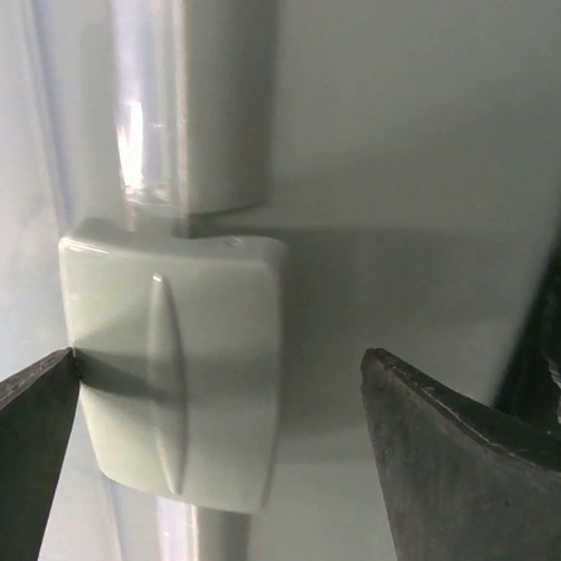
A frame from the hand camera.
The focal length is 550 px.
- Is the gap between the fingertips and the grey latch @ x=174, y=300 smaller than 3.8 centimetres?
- Yes.
